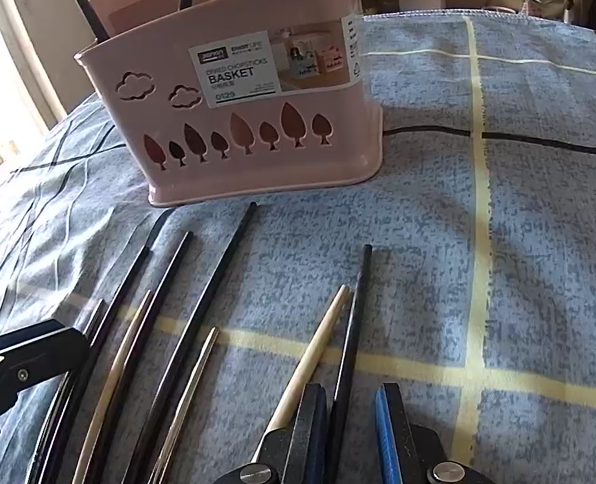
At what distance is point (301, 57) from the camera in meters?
0.167

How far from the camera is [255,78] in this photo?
0.178 m

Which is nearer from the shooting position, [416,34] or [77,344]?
[77,344]

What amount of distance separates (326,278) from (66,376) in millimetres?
133

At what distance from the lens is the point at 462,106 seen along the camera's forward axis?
0.781 ft

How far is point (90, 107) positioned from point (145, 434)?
509mm

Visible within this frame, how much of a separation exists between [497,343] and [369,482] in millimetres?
63

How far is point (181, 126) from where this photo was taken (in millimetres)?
204

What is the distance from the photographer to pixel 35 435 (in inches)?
5.62

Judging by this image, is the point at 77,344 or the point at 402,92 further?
the point at 402,92

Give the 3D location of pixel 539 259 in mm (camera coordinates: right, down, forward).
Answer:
(96, 5, 139)

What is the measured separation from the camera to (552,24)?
35.3 centimetres

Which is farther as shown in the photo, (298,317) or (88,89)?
(88,89)

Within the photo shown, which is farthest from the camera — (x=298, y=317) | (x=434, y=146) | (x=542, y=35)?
(x=542, y=35)

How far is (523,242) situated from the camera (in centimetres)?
14.6

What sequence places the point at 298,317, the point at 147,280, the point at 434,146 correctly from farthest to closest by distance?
1. the point at 434,146
2. the point at 147,280
3. the point at 298,317

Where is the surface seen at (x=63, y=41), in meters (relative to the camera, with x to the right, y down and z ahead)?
(-0.878, -0.764, 1.149)

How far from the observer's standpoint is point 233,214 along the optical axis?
209 millimetres

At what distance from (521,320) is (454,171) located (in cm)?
9.3

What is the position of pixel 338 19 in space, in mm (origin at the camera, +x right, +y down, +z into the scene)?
(14, -97, 153)

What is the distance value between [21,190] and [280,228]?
1.121 feet

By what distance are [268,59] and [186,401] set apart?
5.83 inches

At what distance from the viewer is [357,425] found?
0.114m
